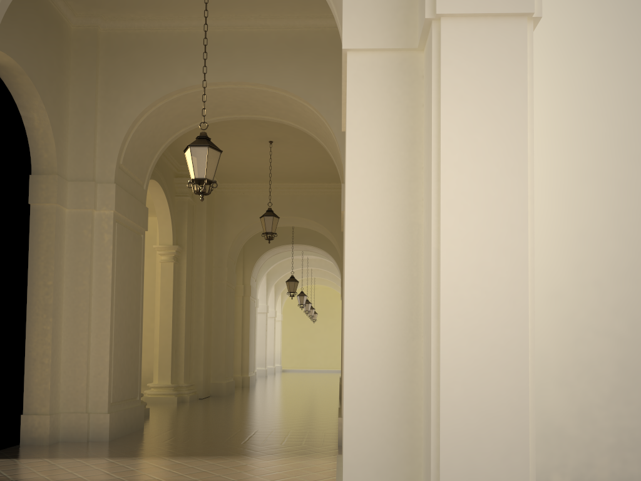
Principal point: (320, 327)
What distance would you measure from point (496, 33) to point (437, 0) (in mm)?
436

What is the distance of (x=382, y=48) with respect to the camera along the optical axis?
3.91m

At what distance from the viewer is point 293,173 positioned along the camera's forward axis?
52.5 feet

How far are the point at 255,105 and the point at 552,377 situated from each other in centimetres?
688

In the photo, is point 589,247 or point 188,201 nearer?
point 589,247

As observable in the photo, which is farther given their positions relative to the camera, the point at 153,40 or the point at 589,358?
the point at 153,40

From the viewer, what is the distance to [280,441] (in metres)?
8.59

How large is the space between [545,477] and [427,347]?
2.42m

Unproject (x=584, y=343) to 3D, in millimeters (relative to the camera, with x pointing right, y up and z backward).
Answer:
(2493, -147, -5179)

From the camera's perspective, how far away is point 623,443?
5.13 m

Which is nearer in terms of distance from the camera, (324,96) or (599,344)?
(599,344)

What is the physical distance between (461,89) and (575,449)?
3.46 metres

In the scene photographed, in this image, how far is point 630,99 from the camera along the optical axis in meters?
5.27

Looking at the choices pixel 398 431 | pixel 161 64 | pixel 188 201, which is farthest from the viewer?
pixel 188 201

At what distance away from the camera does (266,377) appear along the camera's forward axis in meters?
29.8

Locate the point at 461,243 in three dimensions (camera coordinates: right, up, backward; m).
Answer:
(0.89, 0.54, -3.47)

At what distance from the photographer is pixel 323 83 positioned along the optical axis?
8.55 meters

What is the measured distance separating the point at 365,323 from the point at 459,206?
3.30 ft

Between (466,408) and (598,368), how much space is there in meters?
2.45

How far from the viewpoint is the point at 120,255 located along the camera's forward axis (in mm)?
8871

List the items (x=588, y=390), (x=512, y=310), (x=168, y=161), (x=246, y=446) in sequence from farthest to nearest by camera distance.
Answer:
(x=168, y=161), (x=246, y=446), (x=588, y=390), (x=512, y=310)

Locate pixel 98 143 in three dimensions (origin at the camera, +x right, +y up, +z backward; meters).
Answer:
(-3.50, 2.90, -8.64)

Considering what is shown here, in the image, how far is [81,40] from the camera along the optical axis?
8622 millimetres
